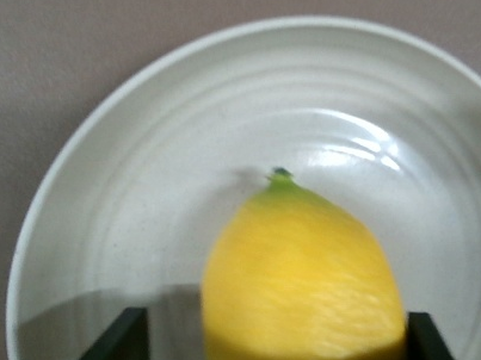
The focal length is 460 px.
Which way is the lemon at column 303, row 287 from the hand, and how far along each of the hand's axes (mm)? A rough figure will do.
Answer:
Right 10mm, up 33mm, back 40mm.
